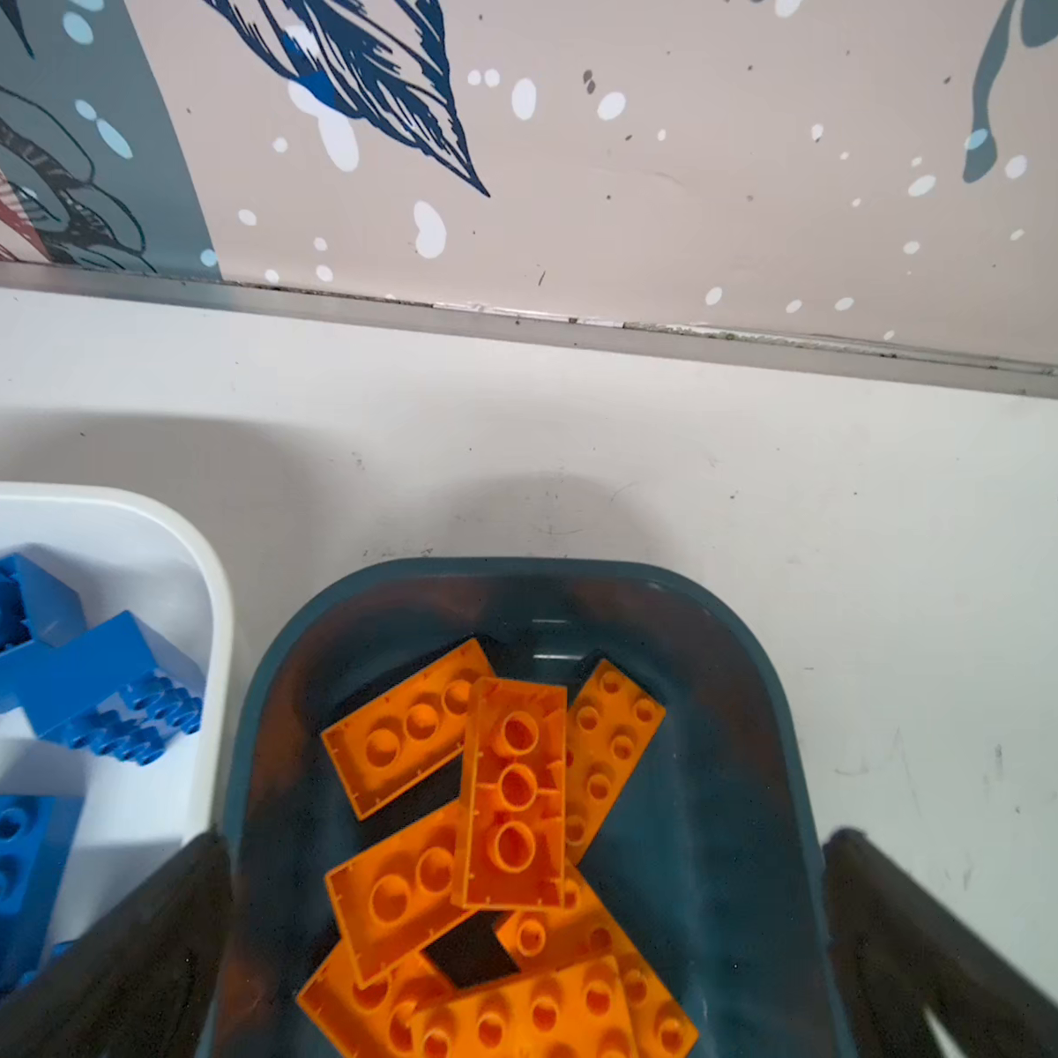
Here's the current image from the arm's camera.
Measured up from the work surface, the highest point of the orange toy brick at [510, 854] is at 40 mm.
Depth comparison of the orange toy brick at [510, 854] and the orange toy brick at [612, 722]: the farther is the orange toy brick at [612, 722].
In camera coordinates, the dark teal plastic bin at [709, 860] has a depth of 215 mm.
